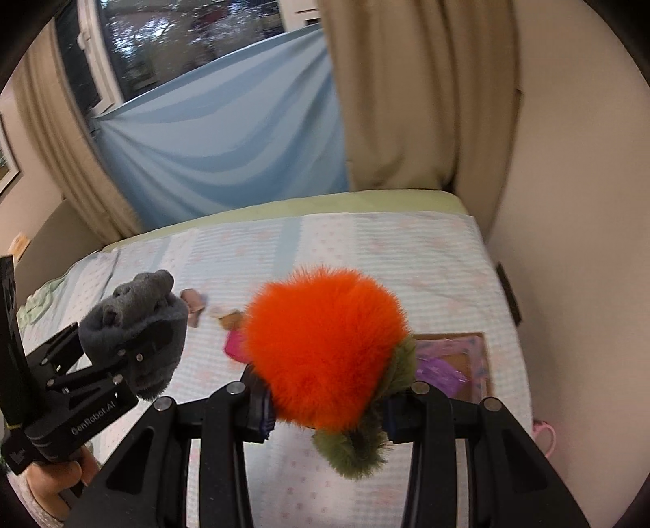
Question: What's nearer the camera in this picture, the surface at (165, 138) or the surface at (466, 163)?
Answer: The surface at (466, 163)

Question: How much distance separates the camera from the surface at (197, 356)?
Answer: About 21.0 inches

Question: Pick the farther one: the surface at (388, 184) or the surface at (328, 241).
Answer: The surface at (388, 184)

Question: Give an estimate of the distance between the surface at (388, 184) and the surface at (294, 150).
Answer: About 15.3 inches

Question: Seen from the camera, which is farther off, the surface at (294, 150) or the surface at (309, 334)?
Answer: The surface at (294, 150)

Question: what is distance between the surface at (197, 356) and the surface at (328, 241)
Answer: About 18.5 inches

